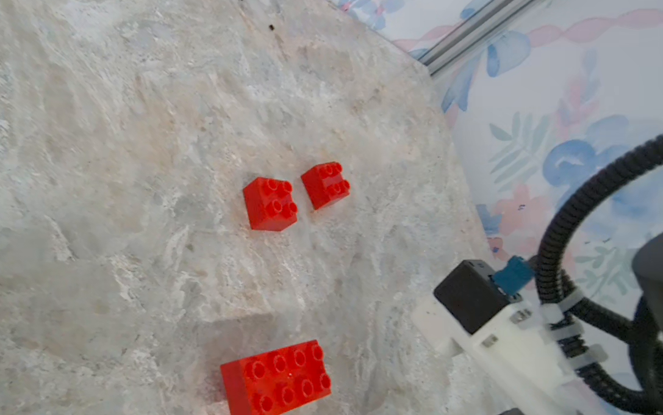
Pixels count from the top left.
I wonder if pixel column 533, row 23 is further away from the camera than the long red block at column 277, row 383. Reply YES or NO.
YES
